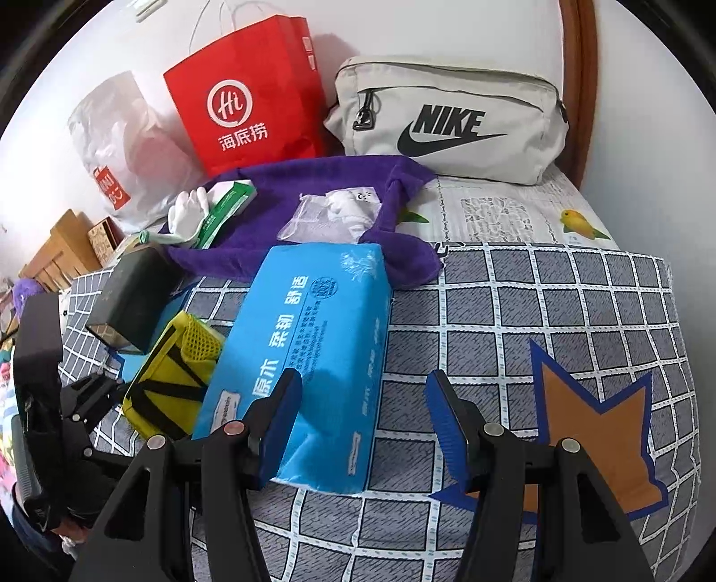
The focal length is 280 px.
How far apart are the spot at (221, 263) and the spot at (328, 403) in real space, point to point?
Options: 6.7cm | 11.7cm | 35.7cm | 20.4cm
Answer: 20.4cm
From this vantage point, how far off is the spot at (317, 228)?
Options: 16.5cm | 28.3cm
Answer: 28.3cm
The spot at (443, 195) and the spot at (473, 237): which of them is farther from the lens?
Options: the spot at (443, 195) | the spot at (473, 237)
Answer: the spot at (443, 195)
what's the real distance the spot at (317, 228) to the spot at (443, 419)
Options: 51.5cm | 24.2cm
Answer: 24.2cm
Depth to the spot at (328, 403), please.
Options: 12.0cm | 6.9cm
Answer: 12.0cm
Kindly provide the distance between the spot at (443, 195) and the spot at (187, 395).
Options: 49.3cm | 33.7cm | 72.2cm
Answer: 33.7cm
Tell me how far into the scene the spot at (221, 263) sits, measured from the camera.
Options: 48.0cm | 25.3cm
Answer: 25.3cm
